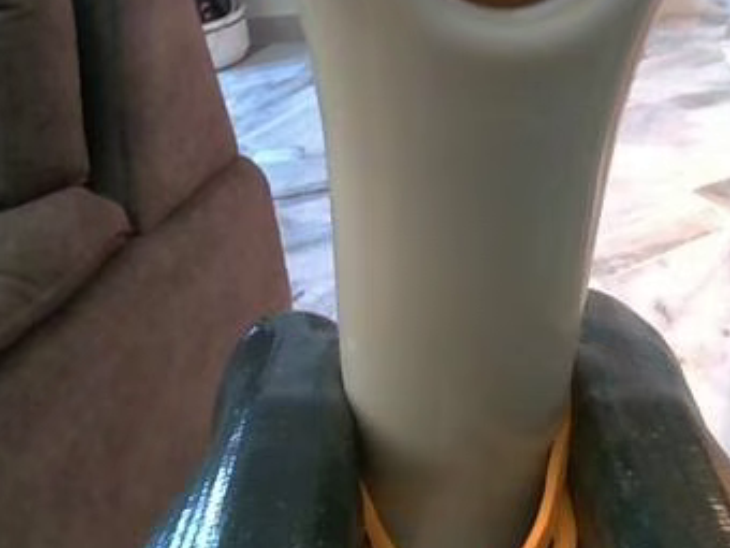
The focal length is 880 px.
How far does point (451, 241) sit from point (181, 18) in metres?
0.954

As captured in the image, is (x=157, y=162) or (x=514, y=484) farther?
(x=157, y=162)

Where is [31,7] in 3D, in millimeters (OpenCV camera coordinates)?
(-312, -249, 834)

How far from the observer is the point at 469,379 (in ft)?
0.223

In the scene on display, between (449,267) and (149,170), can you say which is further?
(149,170)

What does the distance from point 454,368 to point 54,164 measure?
869 mm

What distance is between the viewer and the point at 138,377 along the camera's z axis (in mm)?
906

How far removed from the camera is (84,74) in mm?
895

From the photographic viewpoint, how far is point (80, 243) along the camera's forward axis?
0.852 m

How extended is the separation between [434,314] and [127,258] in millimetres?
871

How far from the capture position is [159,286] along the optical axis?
926 millimetres

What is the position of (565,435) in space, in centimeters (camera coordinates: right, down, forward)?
(1.7, 1.4, 7.5)

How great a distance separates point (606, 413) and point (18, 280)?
0.799 m

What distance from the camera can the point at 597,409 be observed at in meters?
0.075

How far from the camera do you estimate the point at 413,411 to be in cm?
7.1

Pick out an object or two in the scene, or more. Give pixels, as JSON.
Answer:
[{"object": "broom handle", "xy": [482, 175]}]

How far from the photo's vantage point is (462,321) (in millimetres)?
65
